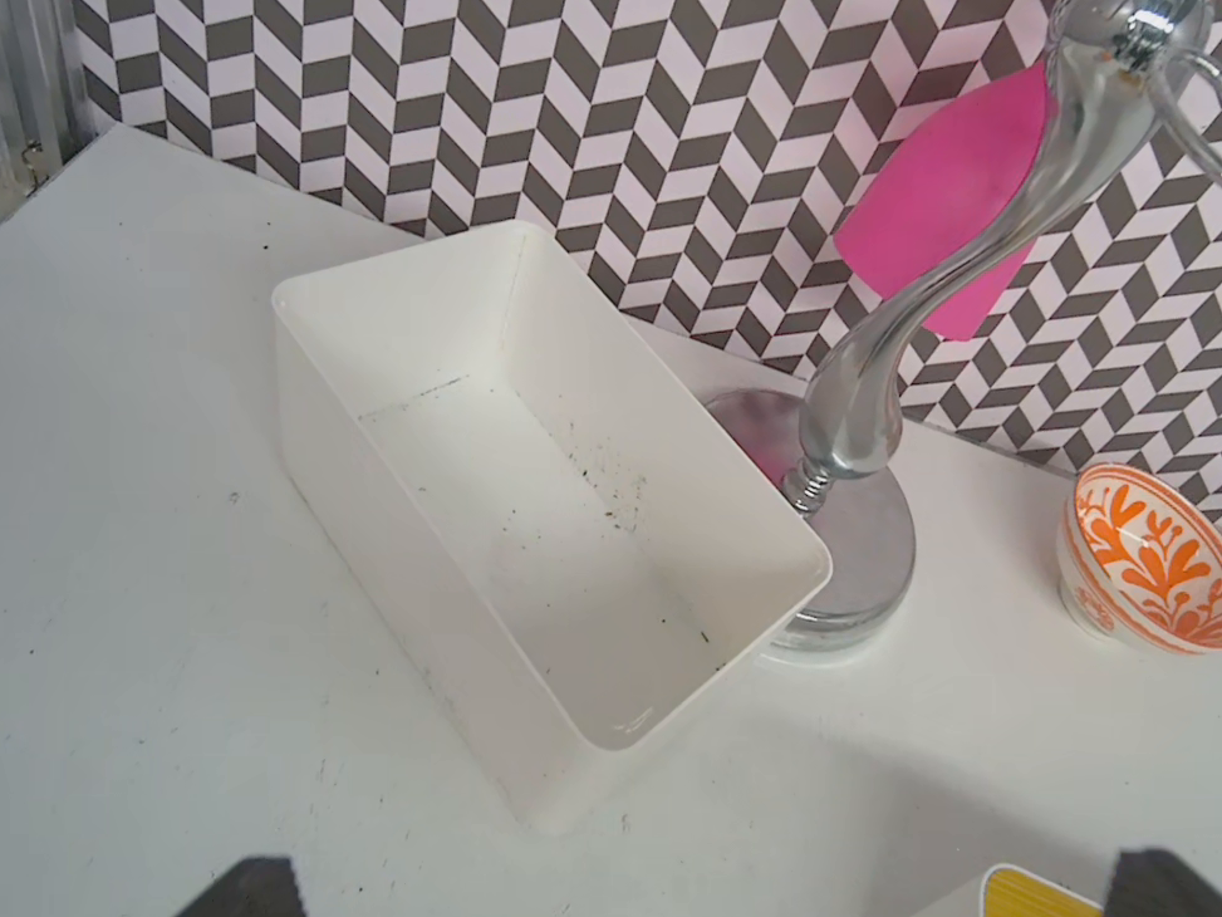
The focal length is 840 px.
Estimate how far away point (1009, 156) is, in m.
0.378
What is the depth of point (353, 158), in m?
0.503
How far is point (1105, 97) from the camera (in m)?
0.289
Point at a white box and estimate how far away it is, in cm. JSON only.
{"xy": [570, 543], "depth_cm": 42.1}
